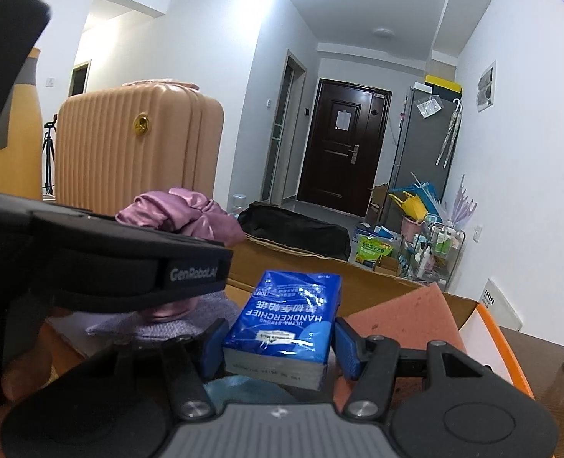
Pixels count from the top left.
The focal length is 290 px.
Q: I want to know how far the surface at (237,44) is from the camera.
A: 2326 mm.
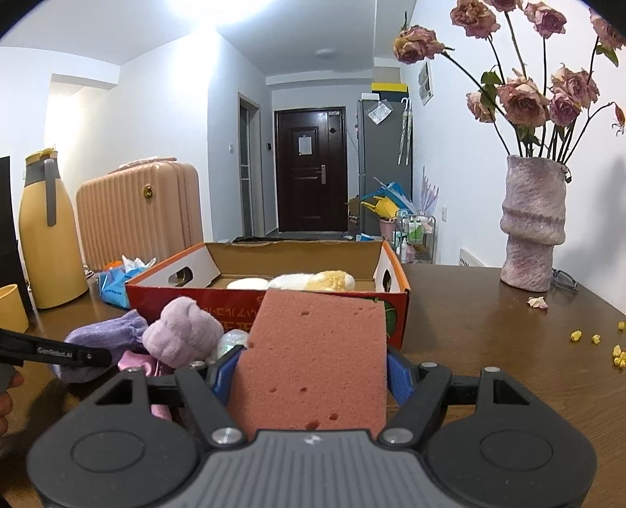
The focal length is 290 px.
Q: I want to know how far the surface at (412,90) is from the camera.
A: 2283 mm.
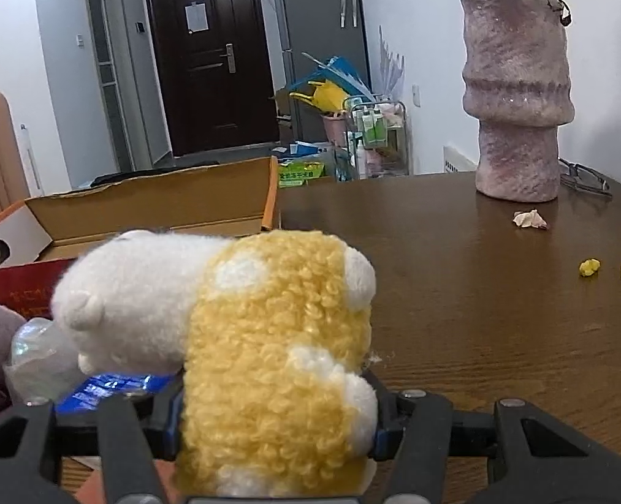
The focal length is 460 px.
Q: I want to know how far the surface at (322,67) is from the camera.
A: 2460 mm.
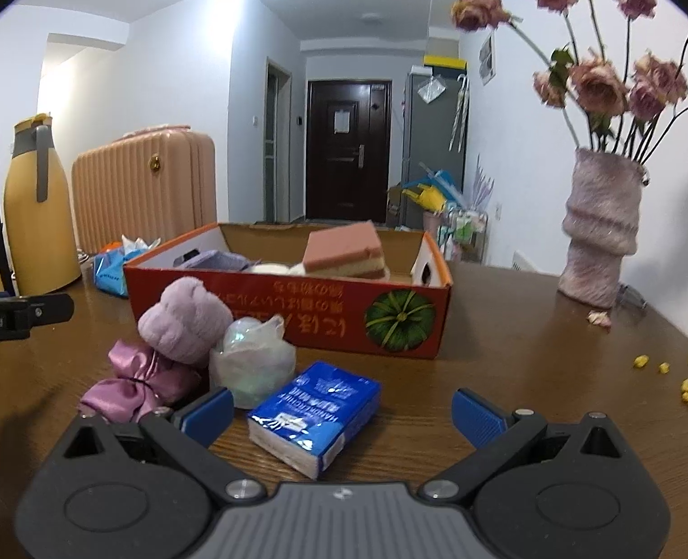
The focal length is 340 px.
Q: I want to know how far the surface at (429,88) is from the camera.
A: 2557 mm.
